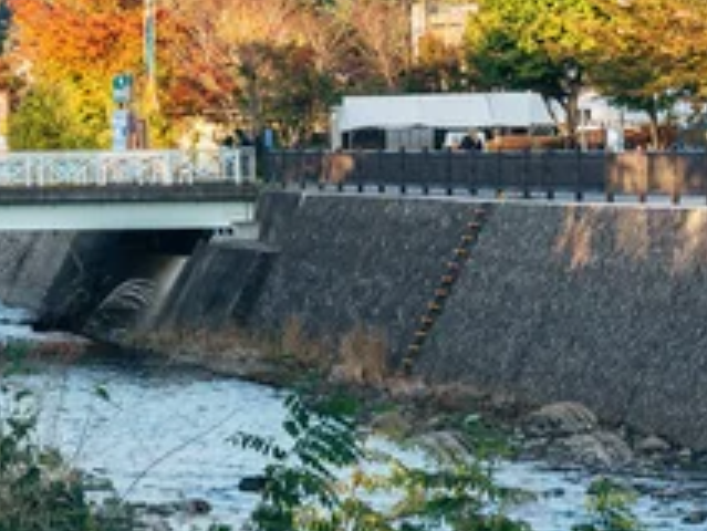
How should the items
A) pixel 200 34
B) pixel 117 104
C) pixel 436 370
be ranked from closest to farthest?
pixel 436 370, pixel 117 104, pixel 200 34

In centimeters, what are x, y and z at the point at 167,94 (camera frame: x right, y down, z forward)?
(-593, -545, 7618)

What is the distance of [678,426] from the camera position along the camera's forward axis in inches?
1298

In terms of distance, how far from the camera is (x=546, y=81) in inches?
2973

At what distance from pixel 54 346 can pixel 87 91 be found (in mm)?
28548

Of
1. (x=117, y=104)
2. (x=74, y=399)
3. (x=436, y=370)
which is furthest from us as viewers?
(x=117, y=104)

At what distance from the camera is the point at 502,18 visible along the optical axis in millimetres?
75258

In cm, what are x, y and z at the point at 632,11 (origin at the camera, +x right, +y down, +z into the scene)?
(756, -688, 6475)

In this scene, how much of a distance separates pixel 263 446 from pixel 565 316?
2733 centimetres

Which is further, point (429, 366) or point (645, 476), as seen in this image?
point (429, 366)

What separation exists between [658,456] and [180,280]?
2426cm

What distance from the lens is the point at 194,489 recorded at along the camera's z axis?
2441 cm

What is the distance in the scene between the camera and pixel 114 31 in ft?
252

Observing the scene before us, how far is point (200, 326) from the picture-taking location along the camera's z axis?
50.9m

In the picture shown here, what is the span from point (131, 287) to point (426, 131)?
969 inches

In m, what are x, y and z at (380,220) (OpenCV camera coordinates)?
(0.53, -0.89, 47.47)

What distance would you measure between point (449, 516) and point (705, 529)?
1398 cm

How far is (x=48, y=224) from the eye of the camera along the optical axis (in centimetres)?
4698

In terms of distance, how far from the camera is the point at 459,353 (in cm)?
4084

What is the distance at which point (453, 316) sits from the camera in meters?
42.1

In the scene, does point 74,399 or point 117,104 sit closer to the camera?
point 74,399

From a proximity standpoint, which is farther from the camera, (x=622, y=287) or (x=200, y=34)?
(x=200, y=34)

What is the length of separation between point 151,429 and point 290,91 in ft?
147
